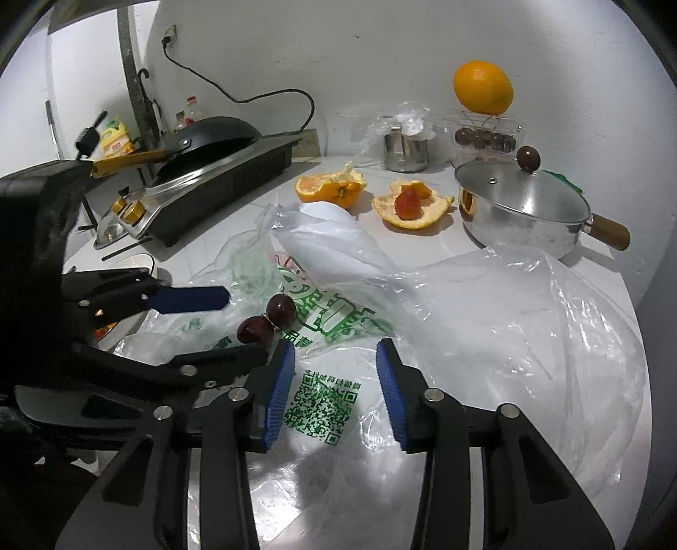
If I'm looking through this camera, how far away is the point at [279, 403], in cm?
8.1 centimeters.
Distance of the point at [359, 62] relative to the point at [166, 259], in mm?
About 544 millimeters, straight-line.
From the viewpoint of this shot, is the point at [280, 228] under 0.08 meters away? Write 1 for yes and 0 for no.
0
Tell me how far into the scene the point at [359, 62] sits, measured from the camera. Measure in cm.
I'd estimate 42.1 centimeters.
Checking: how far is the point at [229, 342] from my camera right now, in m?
Depth: 0.206 meters.
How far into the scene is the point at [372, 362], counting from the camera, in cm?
About 17.5 centimeters.
